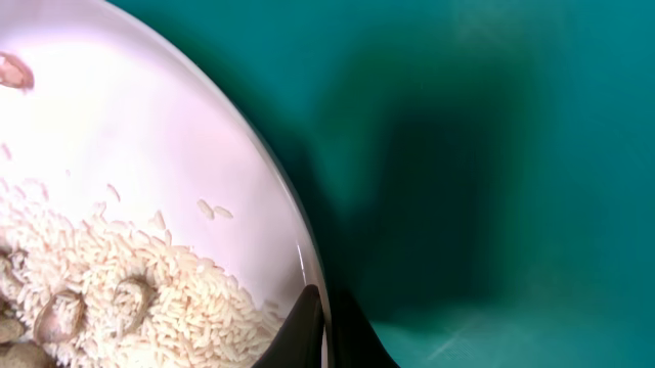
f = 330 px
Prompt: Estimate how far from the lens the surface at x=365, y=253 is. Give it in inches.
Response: Approx. 3.8 in

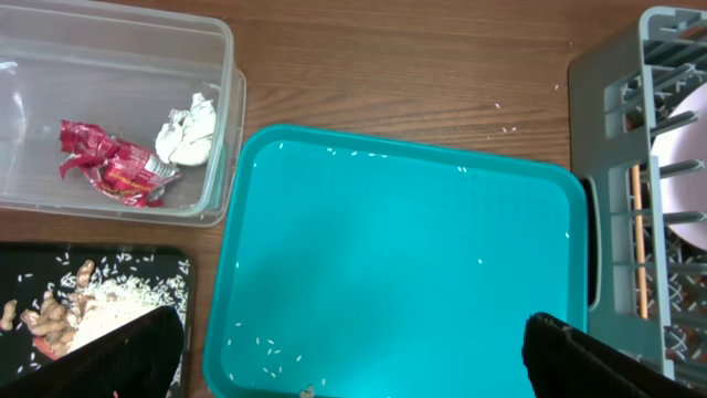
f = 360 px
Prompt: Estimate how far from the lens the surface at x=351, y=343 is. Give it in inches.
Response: Approx. 15.4 in

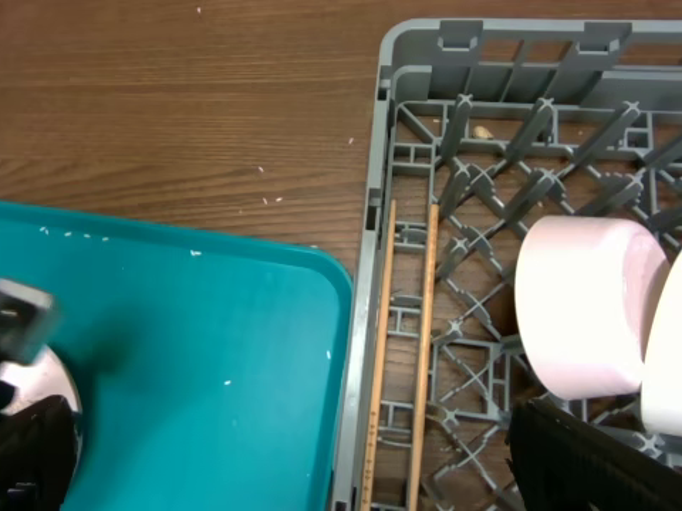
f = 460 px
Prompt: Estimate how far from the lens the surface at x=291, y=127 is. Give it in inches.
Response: Approx. 17.2 in

